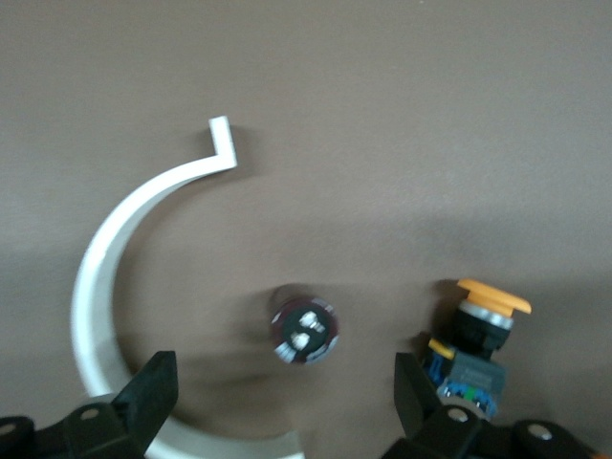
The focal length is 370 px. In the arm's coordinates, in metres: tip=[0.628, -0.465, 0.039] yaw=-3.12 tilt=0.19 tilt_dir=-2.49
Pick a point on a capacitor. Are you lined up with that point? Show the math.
Capacitor: pixel (304, 331)
Spot straight below the gripper: (279, 350)
Offset right in the image ≈ 0.008 m
Offset up in the image ≈ 0.021 m
Image right, in the arm's axes = (cos(yaw), sin(yaw)) = (cos(-3.12), sin(-3.12)) = (-1.000, -0.022)
Image up, in the arm's axes = (-sin(yaw), cos(yaw)) = (0.022, -1.000)
Move = offset right × image right + offset up × image up = 0.008 × (-1.000, -0.022) + 0.021 × (0.022, -1.000) = (-0.008, -0.021) m
Target = tip + move = (0.628, -0.465) + (-0.008, -0.021) = (0.620, -0.486) m
Distance to move = √((-0.008)² + (-0.021)²) = 0.022 m
Lined up (within 0.02 m)? 0.022 ≥ 0.02, so no
